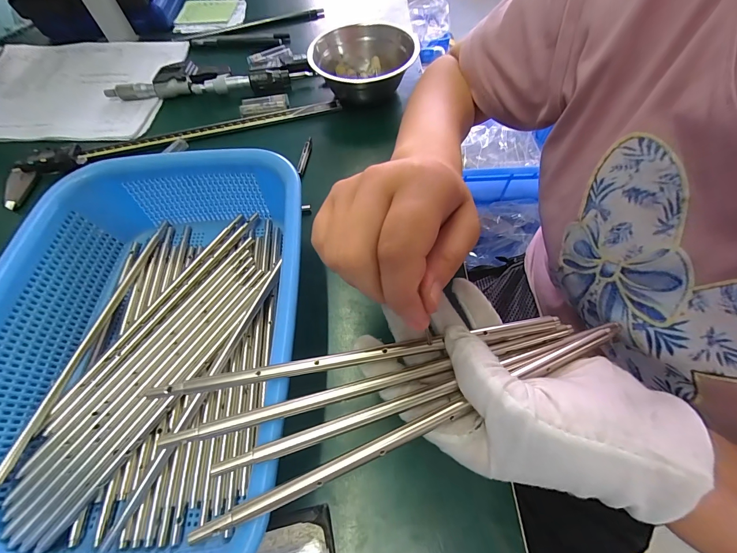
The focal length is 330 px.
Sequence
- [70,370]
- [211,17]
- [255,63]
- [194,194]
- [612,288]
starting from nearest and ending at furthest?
[612,288]
[70,370]
[194,194]
[255,63]
[211,17]

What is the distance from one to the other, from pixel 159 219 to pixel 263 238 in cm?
10.5

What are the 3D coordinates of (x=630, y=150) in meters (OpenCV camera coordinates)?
(0.149, -0.071, 0.185)

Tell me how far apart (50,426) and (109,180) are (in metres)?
0.19

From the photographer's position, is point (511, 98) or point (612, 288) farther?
point (511, 98)

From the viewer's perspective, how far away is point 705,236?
0.17 m

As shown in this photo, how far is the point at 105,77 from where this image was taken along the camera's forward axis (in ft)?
1.49

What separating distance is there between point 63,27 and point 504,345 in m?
0.73

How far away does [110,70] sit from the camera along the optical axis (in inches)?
17.97

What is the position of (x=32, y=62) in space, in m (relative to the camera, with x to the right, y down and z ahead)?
(-0.491, -0.313, 0.475)

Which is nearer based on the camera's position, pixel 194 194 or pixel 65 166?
pixel 194 194

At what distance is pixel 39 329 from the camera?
239 millimetres

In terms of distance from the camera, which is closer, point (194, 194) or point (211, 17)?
point (194, 194)

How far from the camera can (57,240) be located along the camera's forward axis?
0.26 m

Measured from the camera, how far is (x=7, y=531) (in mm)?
195

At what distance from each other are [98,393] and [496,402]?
265mm

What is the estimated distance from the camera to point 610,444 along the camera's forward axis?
0.12m

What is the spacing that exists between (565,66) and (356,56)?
0.31m

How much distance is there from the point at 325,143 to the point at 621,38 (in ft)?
0.91

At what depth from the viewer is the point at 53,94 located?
1.441 feet

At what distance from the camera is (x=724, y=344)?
16.4cm

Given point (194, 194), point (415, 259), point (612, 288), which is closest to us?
point (415, 259)

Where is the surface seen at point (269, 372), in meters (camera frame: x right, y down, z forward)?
(-0.052, 0.050, 0.171)
